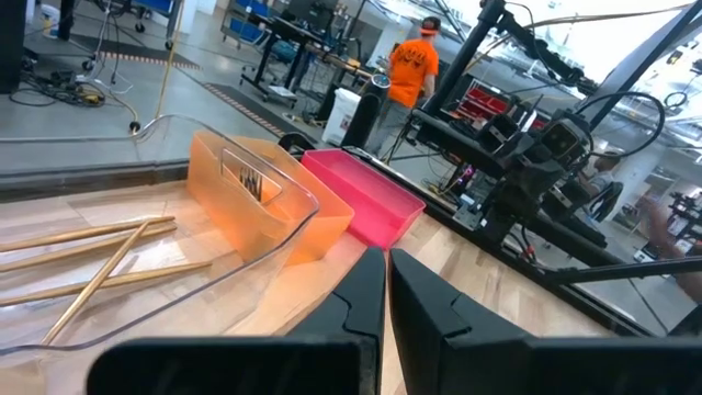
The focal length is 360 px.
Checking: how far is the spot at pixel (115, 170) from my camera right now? 0.367 m
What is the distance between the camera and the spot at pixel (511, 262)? 0.703 m
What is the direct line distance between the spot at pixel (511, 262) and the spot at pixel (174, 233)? 0.611 m
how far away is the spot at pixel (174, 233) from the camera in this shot 0.347 m
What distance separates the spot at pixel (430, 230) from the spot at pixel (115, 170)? 0.510 m
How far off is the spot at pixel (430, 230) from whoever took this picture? 0.678 m
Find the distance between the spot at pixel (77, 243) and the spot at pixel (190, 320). 0.116 m
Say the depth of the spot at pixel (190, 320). 0.269 m
